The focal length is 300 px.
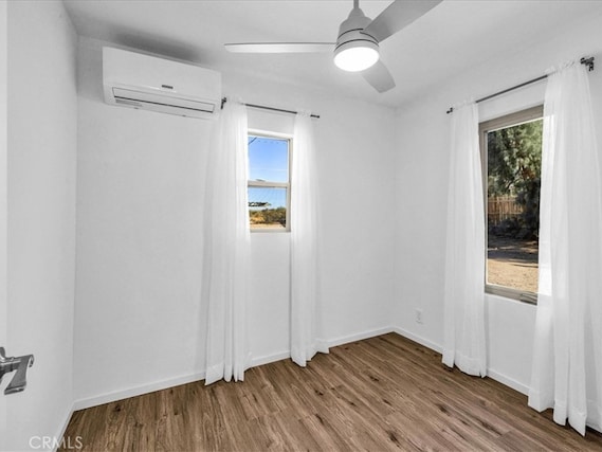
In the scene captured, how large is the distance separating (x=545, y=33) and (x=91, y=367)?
3975mm

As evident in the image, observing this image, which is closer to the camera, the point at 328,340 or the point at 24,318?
the point at 24,318

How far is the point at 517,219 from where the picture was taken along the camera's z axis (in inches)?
96.6

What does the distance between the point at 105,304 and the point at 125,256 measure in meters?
0.36

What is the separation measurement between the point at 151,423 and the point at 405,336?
2576 millimetres

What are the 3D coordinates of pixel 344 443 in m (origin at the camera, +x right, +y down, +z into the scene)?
(0.26, 1.31, 1.81)

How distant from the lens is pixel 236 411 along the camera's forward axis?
209cm

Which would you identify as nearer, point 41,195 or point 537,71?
point 41,195

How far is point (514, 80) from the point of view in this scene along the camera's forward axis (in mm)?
2338

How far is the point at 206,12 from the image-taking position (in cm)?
189

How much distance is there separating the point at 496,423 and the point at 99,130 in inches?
133

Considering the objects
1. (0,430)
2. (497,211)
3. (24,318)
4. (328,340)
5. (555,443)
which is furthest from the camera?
(328,340)

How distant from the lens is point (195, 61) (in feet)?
8.10

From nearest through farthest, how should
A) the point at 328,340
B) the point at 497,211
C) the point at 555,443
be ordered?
the point at 555,443 → the point at 497,211 → the point at 328,340

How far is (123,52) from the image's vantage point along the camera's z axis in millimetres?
1963

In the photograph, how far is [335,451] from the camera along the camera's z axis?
5.69 feet

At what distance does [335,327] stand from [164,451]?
1865mm

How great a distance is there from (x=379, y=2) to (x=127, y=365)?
2983 millimetres

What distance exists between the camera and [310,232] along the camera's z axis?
9.27 feet

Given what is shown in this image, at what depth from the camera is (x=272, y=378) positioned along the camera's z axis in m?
2.53

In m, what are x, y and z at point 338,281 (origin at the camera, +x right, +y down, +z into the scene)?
(0.39, 0.58, 3.18)

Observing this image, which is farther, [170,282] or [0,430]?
[170,282]

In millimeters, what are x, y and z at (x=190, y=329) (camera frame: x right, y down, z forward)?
(-901, 851, 2462)
